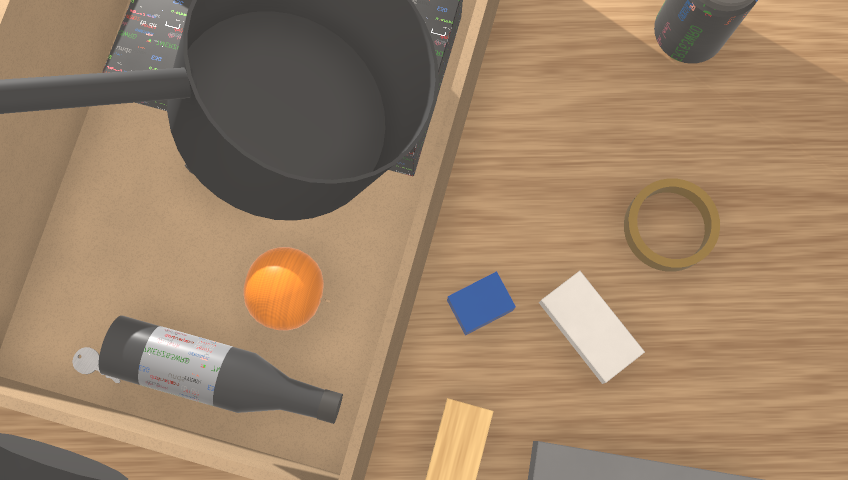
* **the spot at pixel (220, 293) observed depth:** 979 mm
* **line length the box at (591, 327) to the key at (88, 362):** 507 mm
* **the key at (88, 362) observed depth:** 961 mm
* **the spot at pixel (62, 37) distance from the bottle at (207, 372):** 351 mm
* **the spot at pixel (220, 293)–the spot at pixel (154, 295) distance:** 68 mm
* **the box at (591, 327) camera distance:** 953 mm
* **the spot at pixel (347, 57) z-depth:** 861 mm
